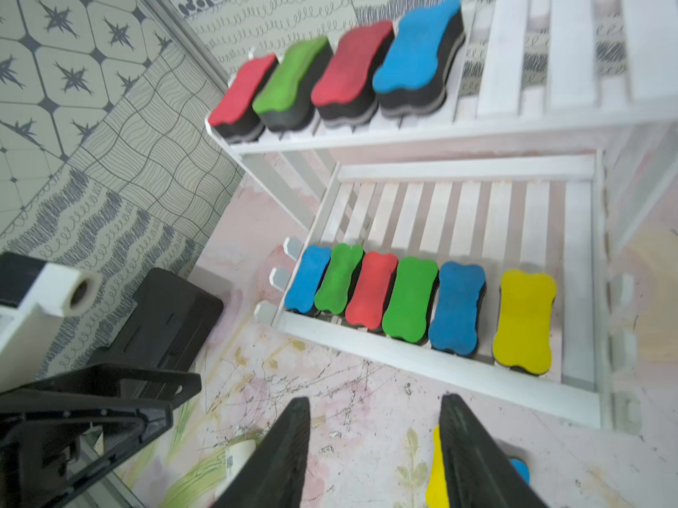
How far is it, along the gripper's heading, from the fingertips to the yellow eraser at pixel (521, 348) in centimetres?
Roughly 9.1 cm
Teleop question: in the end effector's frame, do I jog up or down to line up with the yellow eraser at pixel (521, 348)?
Down
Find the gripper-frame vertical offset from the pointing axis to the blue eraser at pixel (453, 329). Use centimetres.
6.6 cm down
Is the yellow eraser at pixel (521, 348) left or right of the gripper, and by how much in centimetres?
10.6 cm right
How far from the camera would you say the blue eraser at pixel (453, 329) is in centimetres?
Roughly 22.5 cm
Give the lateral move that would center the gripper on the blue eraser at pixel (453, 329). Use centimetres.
6.3 cm right
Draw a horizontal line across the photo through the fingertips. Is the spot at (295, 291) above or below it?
Above
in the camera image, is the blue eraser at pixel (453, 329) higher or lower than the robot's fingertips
Higher
